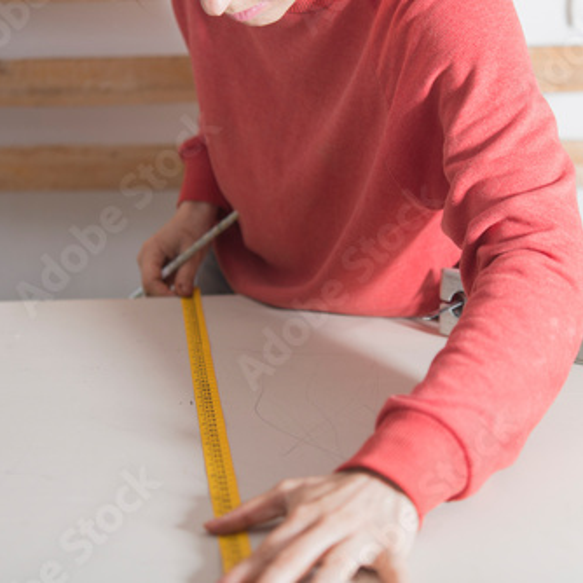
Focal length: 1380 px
To fit around the sweater cuff at column 414, row 458, the fingers should spread 0.3 feet.
Between the pencil and the sweater cuff at column 414, row 458, the one closer to the camera is the sweater cuff.
